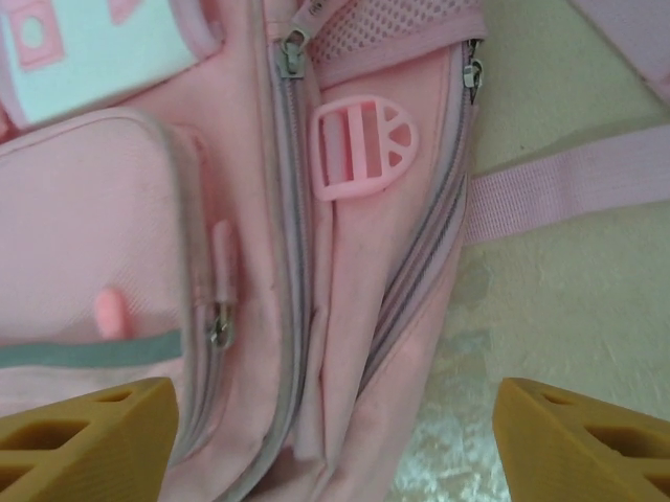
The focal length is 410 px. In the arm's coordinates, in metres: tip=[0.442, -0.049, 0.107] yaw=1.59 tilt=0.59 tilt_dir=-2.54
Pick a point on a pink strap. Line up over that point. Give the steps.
Pink strap: at (620, 172)
Spot straight below the gripper: (393, 344)
Gap right in the image ≈ 0.077 m
Gap up in the image ≈ 0.063 m
Image right, in the arm's axes = (cos(yaw), sin(yaw)) = (cos(1.59), sin(1.59)) = (-0.019, 1.000)
Image up, in the arm's axes = (-sin(yaw), cos(yaw)) = (-1.000, -0.019)
Move = gap right × image right + gap up × image up = 0.077 × (-0.019, 1.000) + 0.063 × (-1.000, -0.019) = (-0.064, 0.076) m
Target = tip + move = (0.442, -0.049) + (-0.064, 0.076) = (0.378, 0.027) m
Distance to move = √((-0.064)² + 0.076²) = 0.099 m
Lined up before the move (within 0.02 m)? 0.099 ≥ 0.02, so no
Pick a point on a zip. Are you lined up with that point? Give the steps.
Zip: at (417, 272)
Spot straight below the gripper: (393, 344)
Gap right in the image ≈ 0.009 m
Gap up in the image ≈ 0.027 m
Image right, in the arm's axes = (cos(yaw), sin(yaw)) = (cos(1.59), sin(1.59)) = (-0.019, 1.000)
Image up, in the arm's axes = (-sin(yaw), cos(yaw)) = (-1.000, -0.019)
Move = gap right × image right + gap up × image up = 0.009 × (-0.019, 1.000) + 0.027 × (-1.000, -0.019) = (-0.027, 0.008) m
Target = tip + move = (0.442, -0.049) + (-0.027, 0.008) = (0.415, -0.041) m
Distance to move = √((-0.027)² + 0.008²) = 0.028 m
Lined up (within 0.02 m)? 0.028 ≥ 0.02, so no
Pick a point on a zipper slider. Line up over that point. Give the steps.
Zipper slider: at (473, 72)
Spot straight below the gripper: (393, 344)
Gap right in the image ≈ 0.028 m
Gap up in the image ≈ 0.094 m
Image right, in the arm's axes = (cos(yaw), sin(yaw)) = (cos(1.59), sin(1.59)) = (-0.019, 1.000)
Image up, in the arm's axes = (-sin(yaw), cos(yaw)) = (-1.000, -0.019)
Move = gap right × image right + gap up × image up = 0.028 × (-0.019, 1.000) + 0.094 × (-1.000, -0.019) = (-0.095, 0.026) m
Target = tip + move = (0.442, -0.049) + (-0.095, 0.026) = (0.347, -0.023) m
Distance to move = √((-0.095)² + 0.026²) = 0.098 m
Lined up before the move (within 0.02 m)? 0.098 ≥ 0.02, so no
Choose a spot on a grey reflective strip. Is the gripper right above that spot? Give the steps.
Grey reflective strip: at (163, 347)
Spot straight below the gripper: (393, 344)
Gap right in the image ≈ -0.070 m
Gap up in the image ≈ 0.001 m
Image right, in the arm's axes = (cos(yaw), sin(yaw)) = (cos(1.59), sin(1.59)) = (-0.019, 1.000)
Image up, in the arm's axes = (-sin(yaw), cos(yaw)) = (-1.000, -0.019)
Move = gap right × image right + gap up × image up = -0.070 × (-0.019, 1.000) + 0.001 × (-1.000, -0.019) = (0.000, -0.070) m
Target = tip + move = (0.442, -0.049) + (0.000, -0.070) = (0.442, -0.119) m
Distance to move = √(0.000² + (-0.070)²) = 0.070 m
Lined up (within 0.02 m)? 0.070 ≥ 0.02, so no
